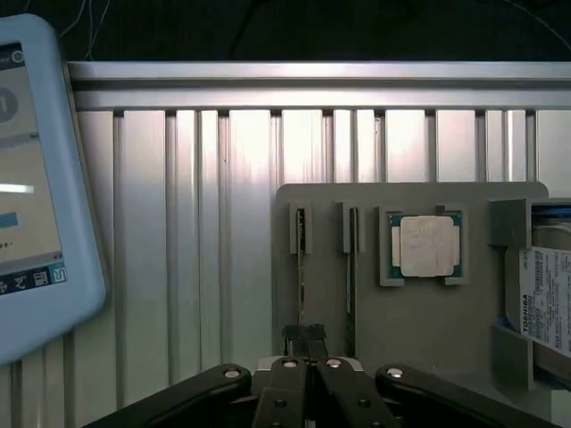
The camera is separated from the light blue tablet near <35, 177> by 23.3 centimetres.
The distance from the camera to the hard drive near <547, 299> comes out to 21.5 centimetres.
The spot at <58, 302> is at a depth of 22.9 centimetres.
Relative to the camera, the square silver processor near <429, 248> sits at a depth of 24.9 centimetres.
